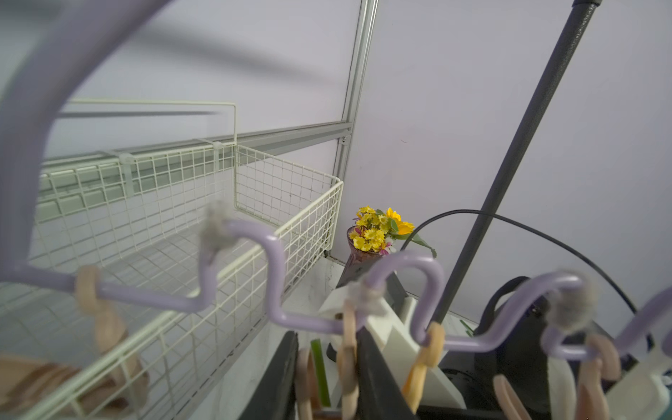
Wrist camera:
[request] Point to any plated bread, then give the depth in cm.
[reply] not in frame
[request] Is there a peach clothespin in view? Answer yes or no.
[reply] yes
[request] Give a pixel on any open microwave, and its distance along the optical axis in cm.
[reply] not visible
[request] Please report the distance between the lens and the surface at (x=377, y=179). No need to be exact.
[reply] 70 cm
